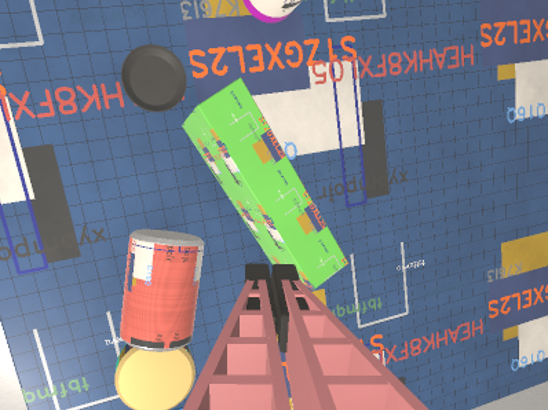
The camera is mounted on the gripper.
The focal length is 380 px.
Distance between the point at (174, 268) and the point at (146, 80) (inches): 8 inches
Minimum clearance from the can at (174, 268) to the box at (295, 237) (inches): 2 inches
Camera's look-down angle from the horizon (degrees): 70°
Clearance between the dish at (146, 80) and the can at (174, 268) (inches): 5 inches
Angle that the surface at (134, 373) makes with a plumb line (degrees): 90°
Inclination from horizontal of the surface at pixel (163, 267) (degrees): 7°
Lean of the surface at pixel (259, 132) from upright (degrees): 90°
